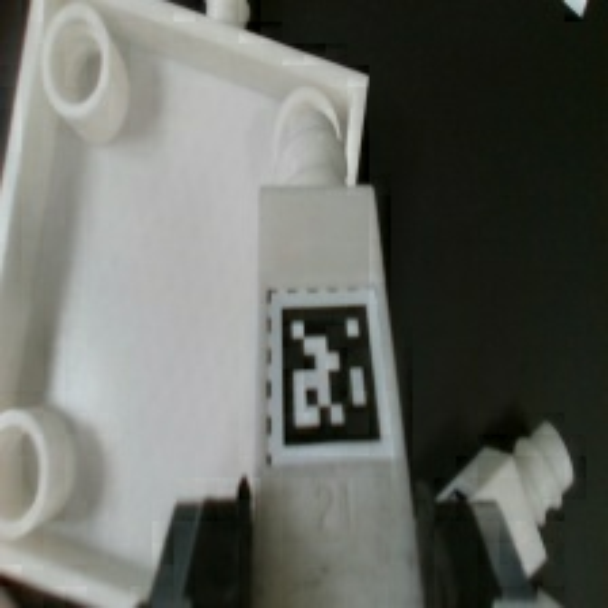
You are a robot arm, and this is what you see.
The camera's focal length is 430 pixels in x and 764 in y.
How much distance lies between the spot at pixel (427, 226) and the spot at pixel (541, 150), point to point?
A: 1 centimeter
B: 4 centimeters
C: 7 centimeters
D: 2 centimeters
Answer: C
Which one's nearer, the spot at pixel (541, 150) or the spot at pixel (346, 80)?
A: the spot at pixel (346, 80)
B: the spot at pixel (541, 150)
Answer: A
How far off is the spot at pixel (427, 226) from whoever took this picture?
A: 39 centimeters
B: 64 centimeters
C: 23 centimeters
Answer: C
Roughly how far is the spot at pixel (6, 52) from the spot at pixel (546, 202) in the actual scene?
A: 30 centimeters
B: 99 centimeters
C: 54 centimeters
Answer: A
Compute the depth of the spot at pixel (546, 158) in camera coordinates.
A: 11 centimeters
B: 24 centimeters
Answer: B
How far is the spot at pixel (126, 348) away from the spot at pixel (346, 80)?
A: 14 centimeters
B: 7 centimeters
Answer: A
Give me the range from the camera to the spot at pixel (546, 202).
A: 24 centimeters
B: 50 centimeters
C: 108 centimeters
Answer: A
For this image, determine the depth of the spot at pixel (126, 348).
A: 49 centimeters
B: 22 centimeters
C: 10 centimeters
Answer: B
